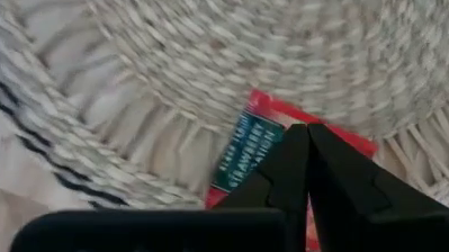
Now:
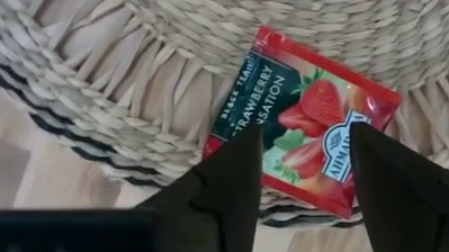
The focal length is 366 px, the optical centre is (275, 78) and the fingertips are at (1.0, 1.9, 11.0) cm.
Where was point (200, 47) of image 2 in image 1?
[201, 109]
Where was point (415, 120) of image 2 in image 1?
[392, 165]
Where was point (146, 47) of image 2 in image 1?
[154, 111]
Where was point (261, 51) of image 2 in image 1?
[253, 110]
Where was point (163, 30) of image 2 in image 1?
[169, 96]
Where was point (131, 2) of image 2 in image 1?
[141, 74]
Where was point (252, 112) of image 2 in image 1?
[247, 164]
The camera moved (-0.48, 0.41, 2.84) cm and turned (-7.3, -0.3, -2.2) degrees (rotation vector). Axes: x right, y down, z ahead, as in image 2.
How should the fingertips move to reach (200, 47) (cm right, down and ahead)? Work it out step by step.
Match in image 1: (201, 109)
Lens distortion: small
Corrected for the turn = (201, 109) rotated by (7.3, 0.3, 2.2) degrees = (203, 59)
Shift in y = 59 - 47 = 12 px
Pixels from centre = 59 - 78 = -19 px
Depth = (focal length * move down - pixels from centre * move ahead) / shift = (366 * 0.41 - (-19) * 2.84) / 12 = (150.06 - (-53.96)) / 12 = 204.02 / 12 = 17.0 cm
Right of the camera = (x - centre x) * depth / focal length = (200 - 275) * 17.0 / 366 = -3.5 cm
Down from the camera = (y - centre y) * depth / focal length = (47 - 78) * 17.0 / 366 = -1.4 cm
Offset = (right, down, depth) - fingertips = (-3.5, -1.4, 17.0) - (1.0, 1.9, 11.0) = (-4.5, -3.3, 6.0) cm
Between the fingers? no
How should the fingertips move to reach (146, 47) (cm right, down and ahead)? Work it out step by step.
Match in image 1: (154, 111)
Lens distortion: small
Corrected for the turn = (154, 111) rotated by (7.3, 0.3, 2.2) degrees = (156, 60)
Shift in y = 60 - 47 = 13 px
Pixels from centre = 60 - 78 = -18 px
Depth = (focal length * move down - pixels from centre * move ahead) / shift = (366 * 0.41 - (-18) * 2.84) / 13 = (150.06 - (-51.12)) / 13 = 201.18 / 13 = 15.5 cm
Right of the camera = (x - centre x) * depth / focal length = (146 - 275) * 15.5 / 366 = -5.5 cm
Down from the camera = (y - centre y) * depth / focal length = (47 - 78) * 15.5 / 366 = -1.3 cm
Offset = (right, down, depth) - fingertips = (-5.5, -1.3, 15.5) - (1.0, 1.9, 11.0) = (-6.5, -3.2, 4.5) cm
Between the fingers? no
